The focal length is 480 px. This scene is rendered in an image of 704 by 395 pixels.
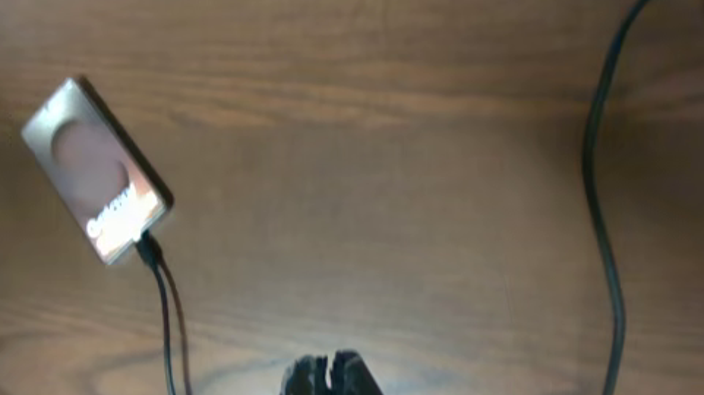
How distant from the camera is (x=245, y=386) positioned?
0.340 m

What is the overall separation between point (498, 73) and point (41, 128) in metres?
0.388

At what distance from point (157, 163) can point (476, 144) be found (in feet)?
0.838

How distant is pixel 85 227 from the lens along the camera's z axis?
380 mm

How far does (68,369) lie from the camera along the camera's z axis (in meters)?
0.366

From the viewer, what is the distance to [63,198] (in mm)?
390

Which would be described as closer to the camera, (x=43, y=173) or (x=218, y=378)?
(x=218, y=378)

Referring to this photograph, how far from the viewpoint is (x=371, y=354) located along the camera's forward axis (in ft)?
1.085

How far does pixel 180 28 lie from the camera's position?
413 mm

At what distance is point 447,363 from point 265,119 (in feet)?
0.749

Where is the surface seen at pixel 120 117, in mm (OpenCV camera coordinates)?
(-204, -70, 405)

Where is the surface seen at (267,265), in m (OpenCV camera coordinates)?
(-0.065, 0.052, 0.357)

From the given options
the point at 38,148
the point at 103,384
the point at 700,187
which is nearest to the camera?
the point at 700,187

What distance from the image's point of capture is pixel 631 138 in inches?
13.09

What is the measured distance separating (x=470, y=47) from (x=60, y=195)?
35.8cm

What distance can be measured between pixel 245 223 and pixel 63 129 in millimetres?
192

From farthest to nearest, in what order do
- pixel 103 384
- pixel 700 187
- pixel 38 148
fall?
pixel 38 148, pixel 103 384, pixel 700 187

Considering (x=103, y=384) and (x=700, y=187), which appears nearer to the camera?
(x=700, y=187)

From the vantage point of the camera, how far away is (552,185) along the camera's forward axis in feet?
1.098

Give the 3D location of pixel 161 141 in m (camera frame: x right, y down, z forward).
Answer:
(-0.162, -0.048, 0.394)

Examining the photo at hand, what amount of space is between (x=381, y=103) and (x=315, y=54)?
0.227ft

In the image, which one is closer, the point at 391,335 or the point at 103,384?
the point at 391,335

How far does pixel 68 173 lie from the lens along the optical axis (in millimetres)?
393
